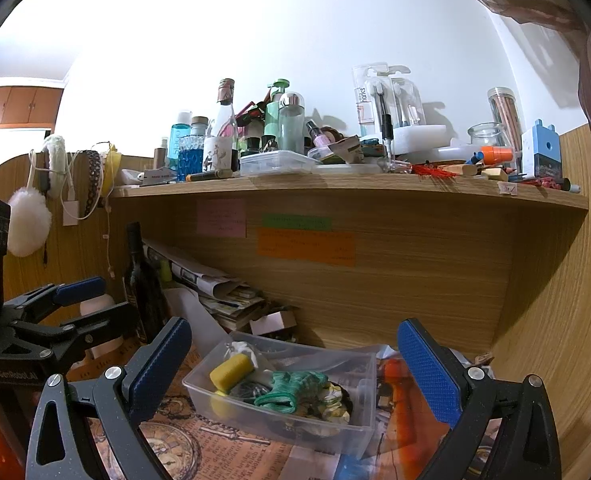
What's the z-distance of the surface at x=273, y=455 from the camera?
22.5 centimeters
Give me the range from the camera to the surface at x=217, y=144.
31.8 centimeters
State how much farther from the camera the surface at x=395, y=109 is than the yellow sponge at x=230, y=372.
5.6 centimeters
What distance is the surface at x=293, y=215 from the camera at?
48.7 centimeters
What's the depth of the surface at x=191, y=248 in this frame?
60.2 centimeters
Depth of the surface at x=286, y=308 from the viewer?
47.5 centimeters
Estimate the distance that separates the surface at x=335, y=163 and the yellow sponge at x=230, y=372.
29.4 centimeters
